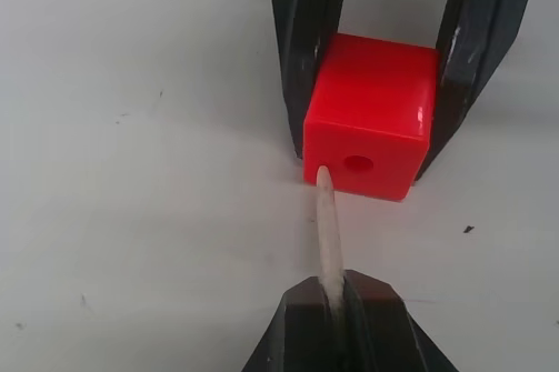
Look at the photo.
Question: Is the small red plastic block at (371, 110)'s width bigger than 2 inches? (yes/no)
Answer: no

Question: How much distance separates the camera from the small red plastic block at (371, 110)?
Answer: 10.2 centimeters

